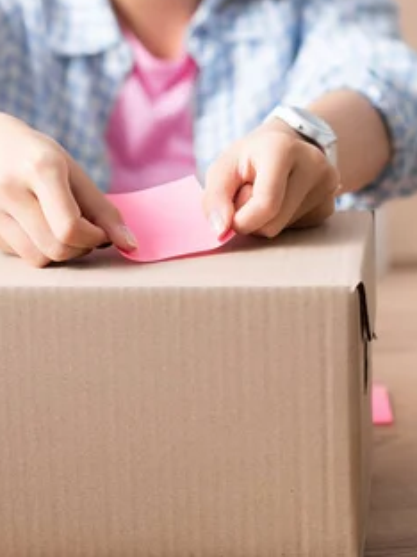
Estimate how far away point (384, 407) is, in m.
1.926
